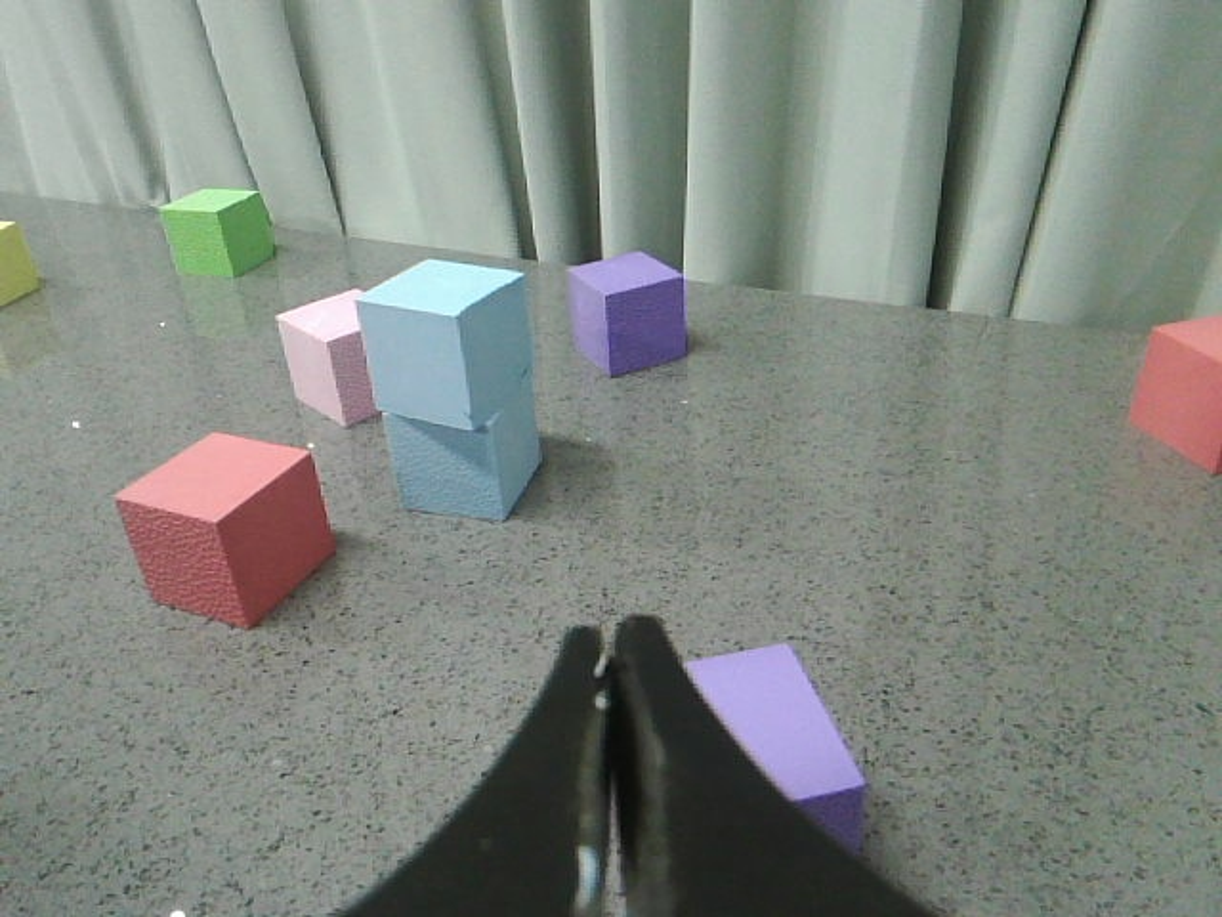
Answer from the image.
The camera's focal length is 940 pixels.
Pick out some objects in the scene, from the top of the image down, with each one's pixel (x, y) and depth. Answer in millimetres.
- green cube: [209, 232], 815 mm
- purple cube: [627, 310], 611 mm
- light blue cube: [447, 342], 435 mm
- pink cube: [323, 346], 562 mm
- pink cube: [1177, 398], 508 mm
- light blue cube: [484, 472], 478 mm
- pink cube: [226, 528], 406 mm
- purple cube: [764, 698], 297 mm

